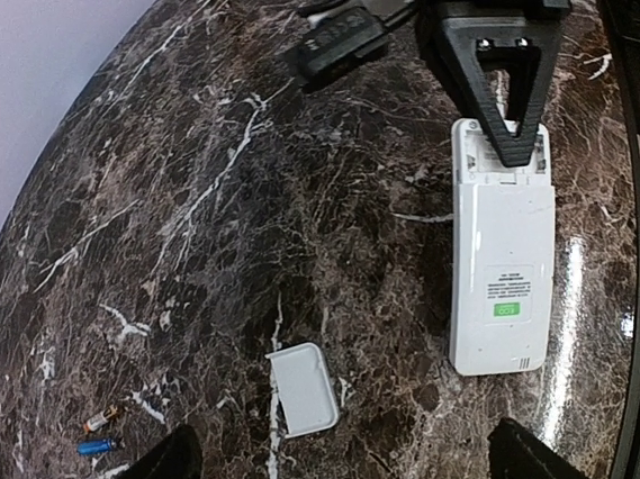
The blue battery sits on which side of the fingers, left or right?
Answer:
Left.
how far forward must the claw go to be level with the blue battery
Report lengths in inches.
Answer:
3.4 in.
